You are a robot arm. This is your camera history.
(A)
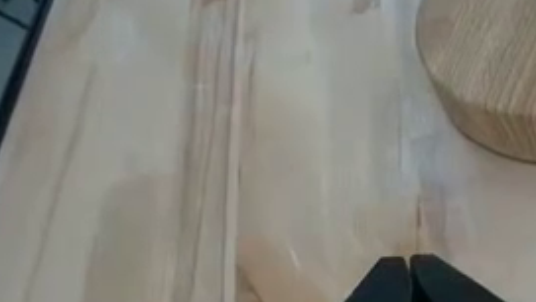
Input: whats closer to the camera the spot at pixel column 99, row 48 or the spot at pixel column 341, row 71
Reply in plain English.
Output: The spot at pixel column 341, row 71 sits closer.
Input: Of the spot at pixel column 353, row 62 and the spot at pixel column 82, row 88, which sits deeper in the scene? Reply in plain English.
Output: It would be the spot at pixel column 82, row 88.
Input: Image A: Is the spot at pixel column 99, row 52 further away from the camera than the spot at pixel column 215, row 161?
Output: yes
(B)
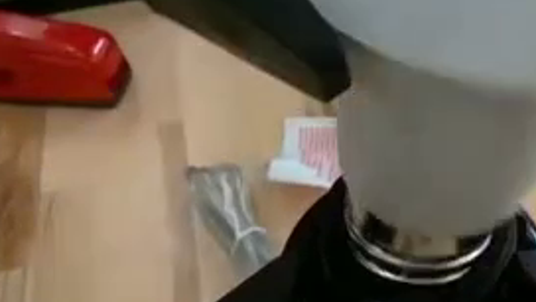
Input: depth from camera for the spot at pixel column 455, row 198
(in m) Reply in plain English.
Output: That's 0.083 metres.
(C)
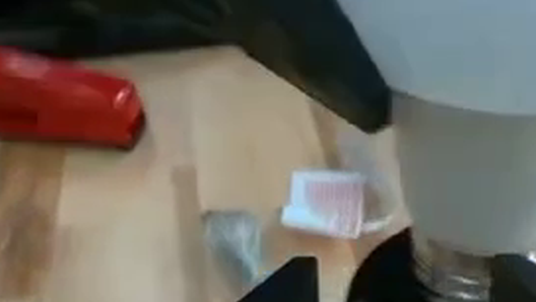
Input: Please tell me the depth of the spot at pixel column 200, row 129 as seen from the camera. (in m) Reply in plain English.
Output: Approximately 0.505 metres.
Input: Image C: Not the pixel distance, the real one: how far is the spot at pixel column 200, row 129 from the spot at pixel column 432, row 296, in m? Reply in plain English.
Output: About 0.379 metres apart.
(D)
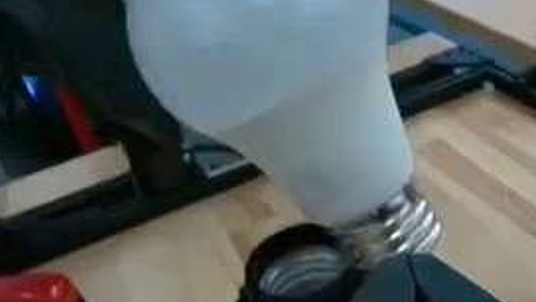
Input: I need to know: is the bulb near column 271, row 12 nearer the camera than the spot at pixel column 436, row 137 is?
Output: yes
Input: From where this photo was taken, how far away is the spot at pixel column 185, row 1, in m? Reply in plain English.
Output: It's 0.128 metres away.
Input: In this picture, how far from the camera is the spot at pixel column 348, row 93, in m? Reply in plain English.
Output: Somewhere near 0.135 metres.
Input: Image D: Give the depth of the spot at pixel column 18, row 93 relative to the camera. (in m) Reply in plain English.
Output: That's 2.302 metres.
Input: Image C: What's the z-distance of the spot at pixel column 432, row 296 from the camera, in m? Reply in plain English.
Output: Depth: 0.139 metres.
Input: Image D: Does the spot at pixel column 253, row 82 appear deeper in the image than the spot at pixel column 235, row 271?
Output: no
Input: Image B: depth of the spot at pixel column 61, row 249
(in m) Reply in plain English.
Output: It's roughly 0.392 metres from the lens.
